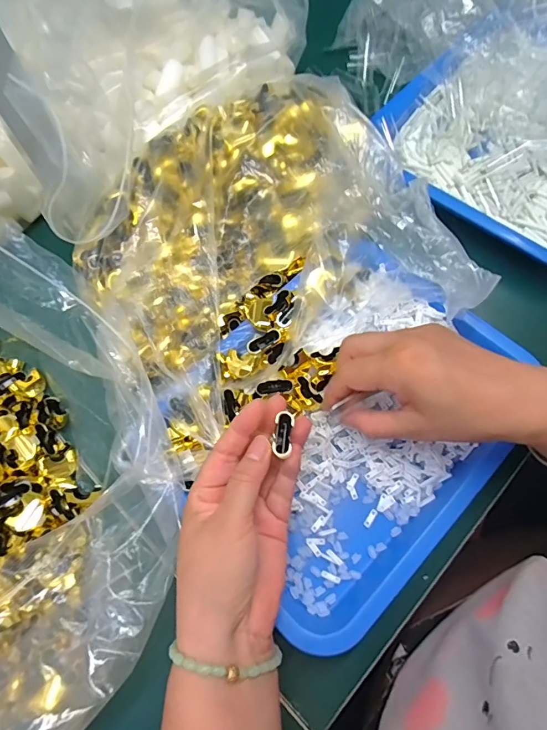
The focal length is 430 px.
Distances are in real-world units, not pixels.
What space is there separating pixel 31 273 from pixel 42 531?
0.195m

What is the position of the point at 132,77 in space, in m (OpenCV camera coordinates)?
(-0.147, -0.300, 0.452)

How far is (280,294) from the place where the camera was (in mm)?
377

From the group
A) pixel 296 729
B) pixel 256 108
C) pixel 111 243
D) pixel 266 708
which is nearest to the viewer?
pixel 266 708

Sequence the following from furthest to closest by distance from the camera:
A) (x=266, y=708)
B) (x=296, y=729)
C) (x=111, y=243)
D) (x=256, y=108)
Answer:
(x=256, y=108), (x=111, y=243), (x=296, y=729), (x=266, y=708)

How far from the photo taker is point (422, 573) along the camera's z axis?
322mm

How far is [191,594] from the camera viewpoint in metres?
0.247

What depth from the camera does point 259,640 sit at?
252 mm

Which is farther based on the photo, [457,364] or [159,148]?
[159,148]

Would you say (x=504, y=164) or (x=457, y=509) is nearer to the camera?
(x=457, y=509)

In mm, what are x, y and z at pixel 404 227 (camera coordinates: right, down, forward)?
(97, -101, 320)

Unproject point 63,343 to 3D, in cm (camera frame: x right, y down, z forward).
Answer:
(-15.5, -1.6, 32.1)

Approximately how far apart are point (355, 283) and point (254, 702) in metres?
0.322

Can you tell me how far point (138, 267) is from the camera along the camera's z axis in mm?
352

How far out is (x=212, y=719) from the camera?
0.757 ft

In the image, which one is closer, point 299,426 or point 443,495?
point 299,426

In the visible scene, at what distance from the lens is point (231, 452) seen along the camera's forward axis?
0.289 meters

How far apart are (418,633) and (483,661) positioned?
0.327 ft

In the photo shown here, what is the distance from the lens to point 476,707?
0.747ft

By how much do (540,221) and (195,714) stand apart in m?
0.489

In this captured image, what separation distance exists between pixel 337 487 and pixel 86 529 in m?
0.199

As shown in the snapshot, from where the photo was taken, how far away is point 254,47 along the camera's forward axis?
1.594ft

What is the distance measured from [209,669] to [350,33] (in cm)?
67.7
